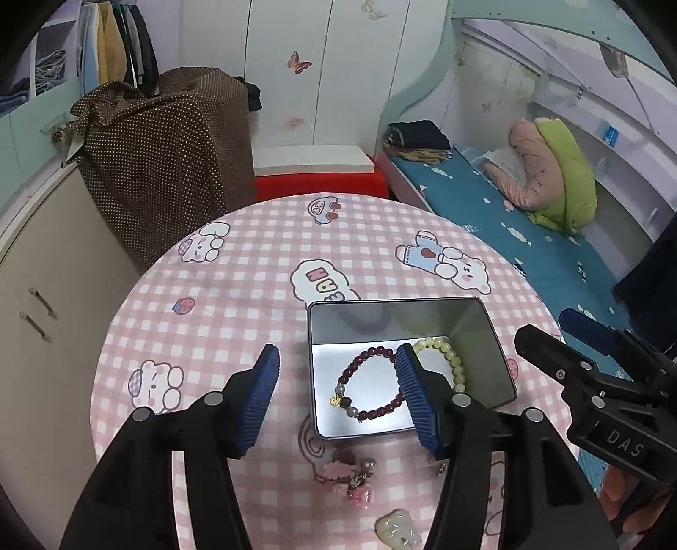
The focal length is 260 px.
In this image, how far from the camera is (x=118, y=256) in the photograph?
2.383ft

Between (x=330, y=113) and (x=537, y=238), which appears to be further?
(x=330, y=113)

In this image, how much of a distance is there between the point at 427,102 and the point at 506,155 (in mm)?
565

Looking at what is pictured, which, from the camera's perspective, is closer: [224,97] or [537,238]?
[224,97]

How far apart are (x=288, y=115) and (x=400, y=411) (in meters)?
1.48

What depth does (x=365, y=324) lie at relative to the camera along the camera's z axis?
8.38 inches

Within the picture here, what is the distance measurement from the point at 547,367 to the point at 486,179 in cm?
156.1

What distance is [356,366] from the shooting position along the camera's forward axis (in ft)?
0.73

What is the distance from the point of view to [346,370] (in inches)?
8.60

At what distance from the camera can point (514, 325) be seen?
27.1cm

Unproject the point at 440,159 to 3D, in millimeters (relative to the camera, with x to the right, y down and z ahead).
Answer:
(569, -706, 1294)

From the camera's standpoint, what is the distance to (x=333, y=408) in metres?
0.20

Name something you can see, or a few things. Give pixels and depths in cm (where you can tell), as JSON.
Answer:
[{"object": "pale yellow bead bracelet", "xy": [455, 364]}, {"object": "dark red bead bracelet", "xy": [372, 381]}, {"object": "pale carved pendant", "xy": [396, 529]}, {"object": "rectangular metal tin", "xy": [487, 339], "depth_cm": 18.7}]

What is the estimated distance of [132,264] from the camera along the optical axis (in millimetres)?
826

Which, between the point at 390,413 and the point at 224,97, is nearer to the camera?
the point at 390,413

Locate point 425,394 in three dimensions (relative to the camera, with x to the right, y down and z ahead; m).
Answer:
(0.030, 0.039, 0.083)

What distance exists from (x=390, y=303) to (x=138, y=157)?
2.620 feet

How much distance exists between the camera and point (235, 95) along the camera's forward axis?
0.70 metres
